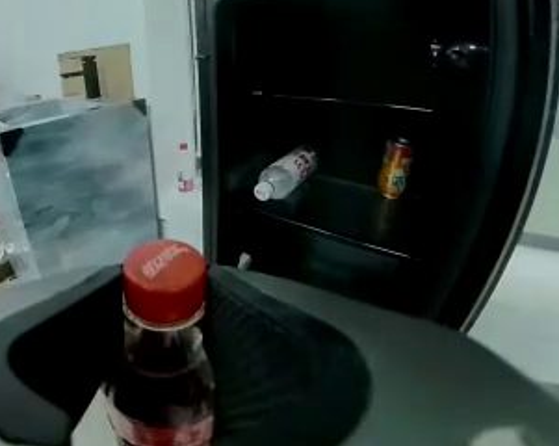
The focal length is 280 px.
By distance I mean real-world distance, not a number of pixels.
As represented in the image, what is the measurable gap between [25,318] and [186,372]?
7.1cm

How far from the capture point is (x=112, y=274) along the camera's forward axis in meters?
0.091

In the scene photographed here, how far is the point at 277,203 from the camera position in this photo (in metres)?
0.559

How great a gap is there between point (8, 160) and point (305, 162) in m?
0.720

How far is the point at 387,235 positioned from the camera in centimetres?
50.0

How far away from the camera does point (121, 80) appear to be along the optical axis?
0.827 m

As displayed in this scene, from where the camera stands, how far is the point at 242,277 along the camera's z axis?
10.0 centimetres

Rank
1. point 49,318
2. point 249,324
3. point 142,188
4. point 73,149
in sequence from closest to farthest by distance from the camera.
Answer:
1. point 49,318
2. point 249,324
3. point 73,149
4. point 142,188

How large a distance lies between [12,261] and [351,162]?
139.6cm

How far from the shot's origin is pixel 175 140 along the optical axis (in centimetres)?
98.4

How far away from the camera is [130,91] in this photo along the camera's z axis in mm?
841

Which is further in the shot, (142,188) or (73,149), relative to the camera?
(142,188)

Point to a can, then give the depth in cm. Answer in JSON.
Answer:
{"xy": [394, 166], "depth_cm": 56.6}

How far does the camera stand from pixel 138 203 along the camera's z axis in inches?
38.03

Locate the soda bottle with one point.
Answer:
[164,383]

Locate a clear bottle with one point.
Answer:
(286,175)

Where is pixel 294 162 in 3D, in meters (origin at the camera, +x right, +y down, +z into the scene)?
(0.033, -0.118, 0.577)

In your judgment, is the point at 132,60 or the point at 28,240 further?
the point at 132,60

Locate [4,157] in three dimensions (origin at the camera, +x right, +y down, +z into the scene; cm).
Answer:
(-64.8, -11.1, 45.0)

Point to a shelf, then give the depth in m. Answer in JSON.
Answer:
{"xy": [350, 214], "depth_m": 0.551}

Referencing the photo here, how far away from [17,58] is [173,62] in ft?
4.505
